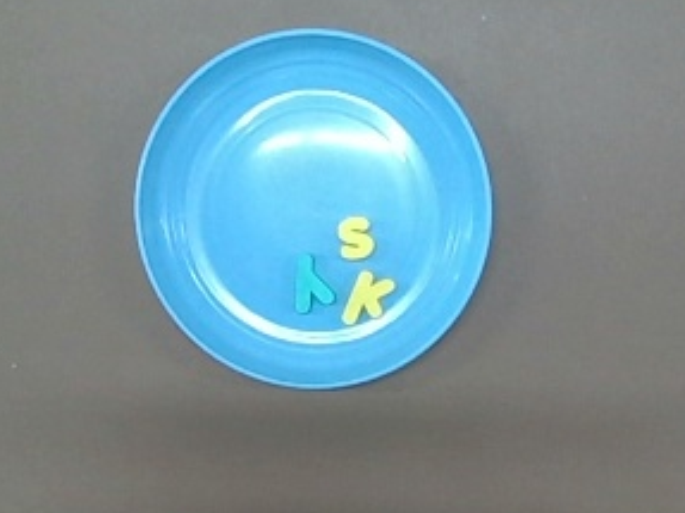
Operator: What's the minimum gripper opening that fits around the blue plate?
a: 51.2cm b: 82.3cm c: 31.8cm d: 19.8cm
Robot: d
